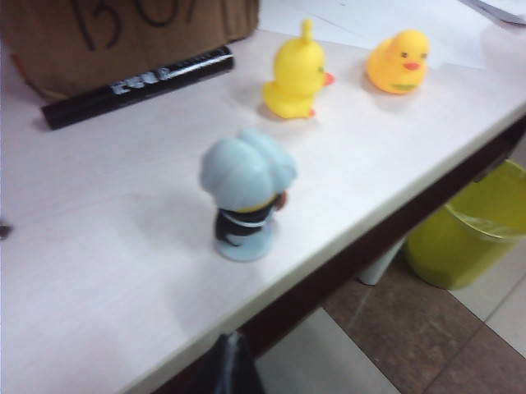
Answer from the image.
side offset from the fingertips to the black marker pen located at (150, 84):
7.6cm to the left
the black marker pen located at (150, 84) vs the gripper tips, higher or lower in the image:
higher
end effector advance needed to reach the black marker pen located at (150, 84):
20.2cm
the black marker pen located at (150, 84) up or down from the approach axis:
up
